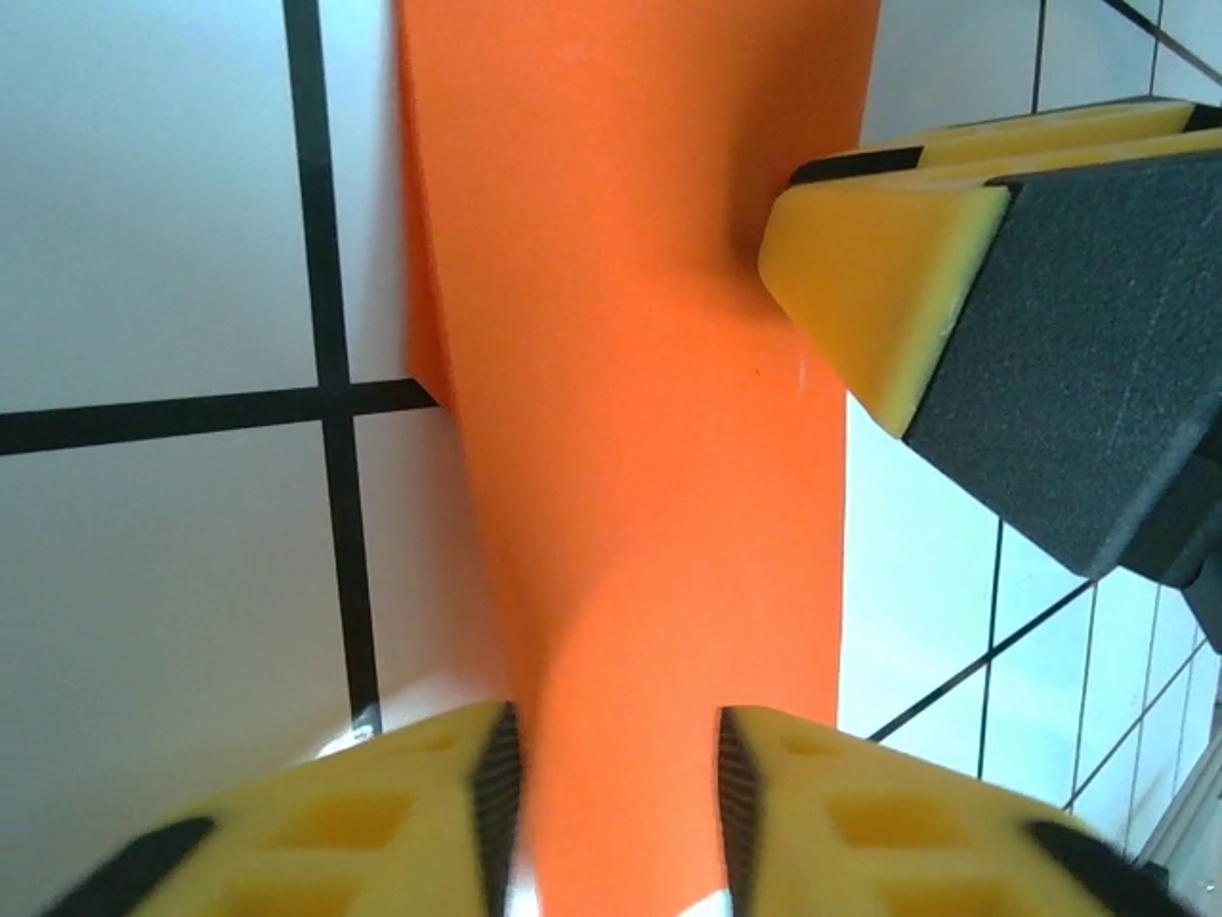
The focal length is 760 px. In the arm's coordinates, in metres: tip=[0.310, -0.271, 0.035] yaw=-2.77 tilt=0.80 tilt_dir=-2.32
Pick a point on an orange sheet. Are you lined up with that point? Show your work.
Orange sheet: pixel (604, 148)
Spot straight below the gripper: (502, 674)
Offset right in the picture: about 0.017 m
Offset up in the picture: about 0.077 m
Picture right, in the arm's axes = (cos(yaw), sin(yaw)) = (cos(-2.77), sin(-2.77)) = (-0.932, -0.363)
Picture up, in the arm's axes = (-sin(yaw), cos(yaw)) = (0.363, -0.932)
Move = offset right * picture right + offset up * picture up = 0.017 * (-0.932, -0.363) + 0.077 * (0.363, -0.932) = (0.012, -0.078) m
Goal = tip + move = (0.310, -0.271) + (0.012, -0.078) = (0.322, -0.349) m
Length of the move = sqrt(0.012^2 + (-0.078)^2) = 0.079 m
Lined up (within 0.02 m)? 0.079 >= 0.02, so no
